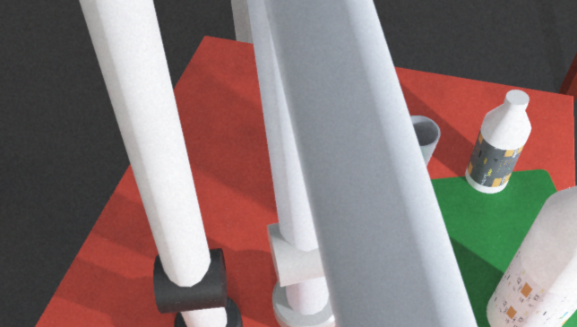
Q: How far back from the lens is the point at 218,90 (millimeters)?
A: 1044mm
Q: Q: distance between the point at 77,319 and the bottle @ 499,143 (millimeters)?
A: 636mm
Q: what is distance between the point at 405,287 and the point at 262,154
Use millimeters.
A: 744mm
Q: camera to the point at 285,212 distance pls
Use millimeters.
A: 585mm
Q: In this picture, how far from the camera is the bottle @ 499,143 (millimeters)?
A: 791mm
